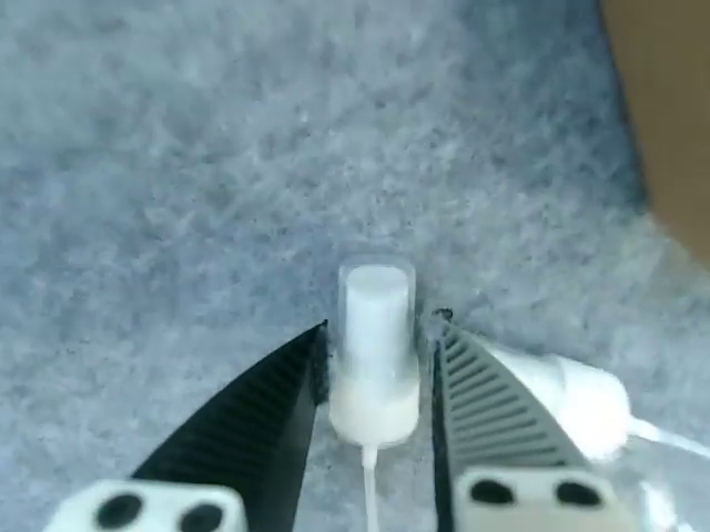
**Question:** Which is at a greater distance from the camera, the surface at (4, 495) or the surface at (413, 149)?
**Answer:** the surface at (4, 495)

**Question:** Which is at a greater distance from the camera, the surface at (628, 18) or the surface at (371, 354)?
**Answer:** the surface at (371, 354)

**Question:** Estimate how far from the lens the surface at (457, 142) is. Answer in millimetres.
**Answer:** 105 millimetres

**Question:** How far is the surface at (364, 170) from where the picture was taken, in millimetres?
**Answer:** 108 millimetres

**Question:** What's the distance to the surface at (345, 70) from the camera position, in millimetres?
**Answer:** 98 millimetres

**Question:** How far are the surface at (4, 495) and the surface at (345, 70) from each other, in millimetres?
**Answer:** 177 millimetres

